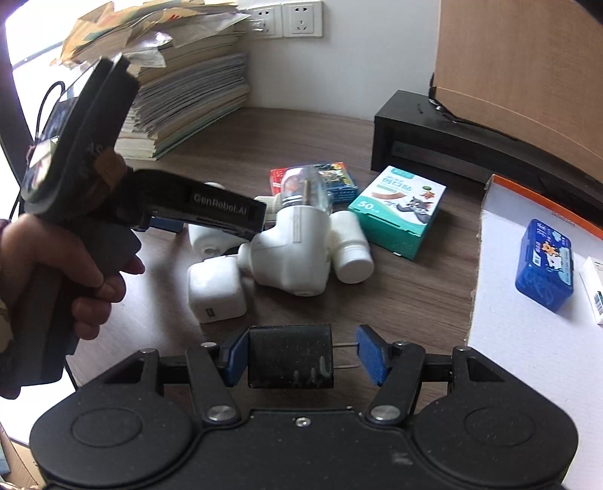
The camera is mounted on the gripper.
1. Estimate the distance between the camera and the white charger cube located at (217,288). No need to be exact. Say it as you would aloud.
Nineteen centimetres.
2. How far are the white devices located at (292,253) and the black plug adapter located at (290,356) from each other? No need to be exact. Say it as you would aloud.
Eight centimetres.
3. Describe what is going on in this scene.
A black gripper is holding a small dark block with metal prongs above a dark wooden desk. Another handheld gripper, held by a person's hand, reaches in from the left towards a group of white plastic items. Small boxes, a tall stack of papers and a white-lined tray or box are also around the desk.
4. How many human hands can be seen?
One hand
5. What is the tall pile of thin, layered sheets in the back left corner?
A stack of papers or magazines
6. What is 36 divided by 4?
Nine
